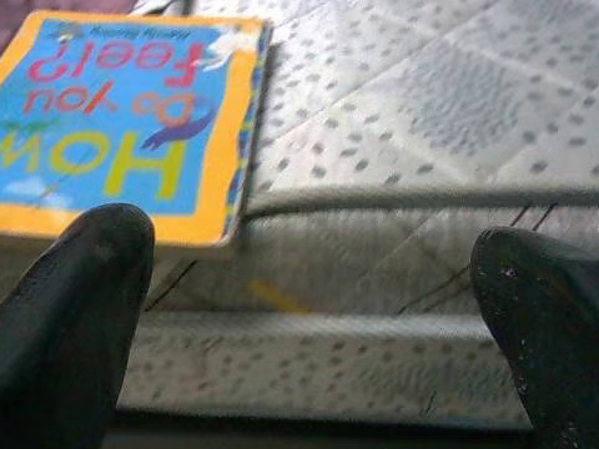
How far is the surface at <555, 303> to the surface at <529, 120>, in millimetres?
~217 millimetres
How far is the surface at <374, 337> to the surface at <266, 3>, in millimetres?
~264 millimetres
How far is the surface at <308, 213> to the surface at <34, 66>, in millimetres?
~194 millimetres
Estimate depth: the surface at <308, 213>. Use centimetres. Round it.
The depth is 24 centimetres.
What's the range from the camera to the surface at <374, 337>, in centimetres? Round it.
I'd say 26 centimetres.
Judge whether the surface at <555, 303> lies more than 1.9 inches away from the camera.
Yes.
